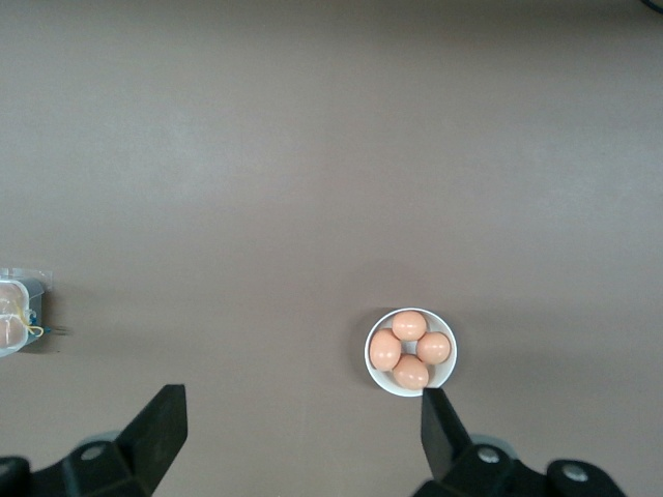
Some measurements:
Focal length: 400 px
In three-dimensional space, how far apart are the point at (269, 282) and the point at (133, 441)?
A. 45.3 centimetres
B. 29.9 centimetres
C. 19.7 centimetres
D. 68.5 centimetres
A
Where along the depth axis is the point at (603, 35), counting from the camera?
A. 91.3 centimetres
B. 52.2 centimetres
B
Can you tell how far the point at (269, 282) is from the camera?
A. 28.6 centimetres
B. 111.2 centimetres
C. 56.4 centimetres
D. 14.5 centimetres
C
